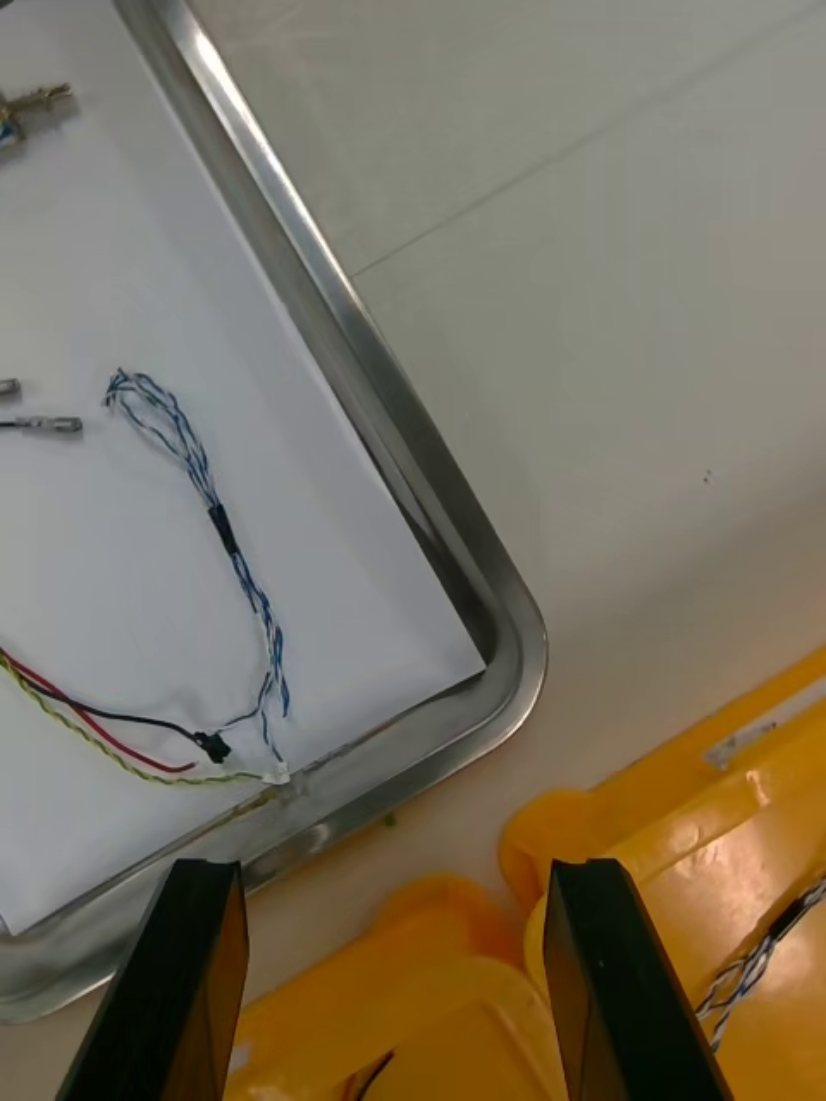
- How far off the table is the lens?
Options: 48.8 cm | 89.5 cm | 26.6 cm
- 26.6 cm
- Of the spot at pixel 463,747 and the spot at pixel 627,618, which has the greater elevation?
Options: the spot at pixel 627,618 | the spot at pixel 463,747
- the spot at pixel 463,747
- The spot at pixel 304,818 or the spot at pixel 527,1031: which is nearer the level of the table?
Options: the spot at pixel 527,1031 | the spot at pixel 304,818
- the spot at pixel 304,818
